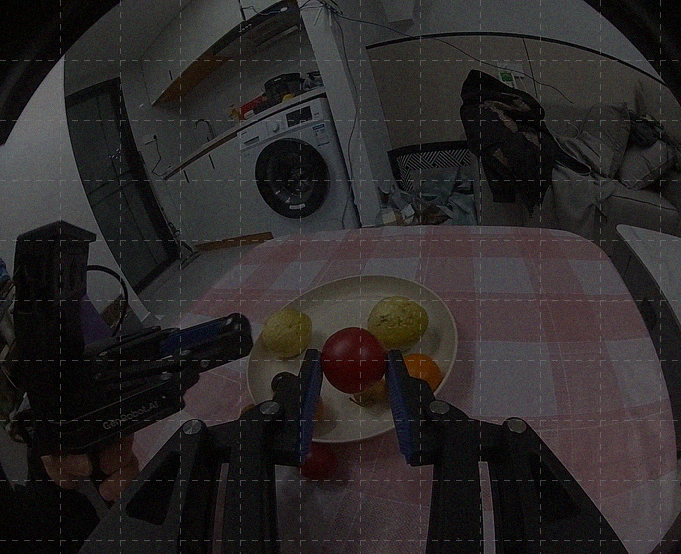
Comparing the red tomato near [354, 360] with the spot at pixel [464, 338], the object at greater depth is the spot at pixel [464, 338].
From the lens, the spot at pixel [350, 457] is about 168 millimeters away.
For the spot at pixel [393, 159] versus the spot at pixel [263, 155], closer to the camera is the spot at pixel [263, 155].
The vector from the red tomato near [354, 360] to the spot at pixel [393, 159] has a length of 1706 millimeters.
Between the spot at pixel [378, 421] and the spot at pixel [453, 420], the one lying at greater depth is the spot at pixel [378, 421].
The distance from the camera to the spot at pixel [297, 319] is 247 millimeters.
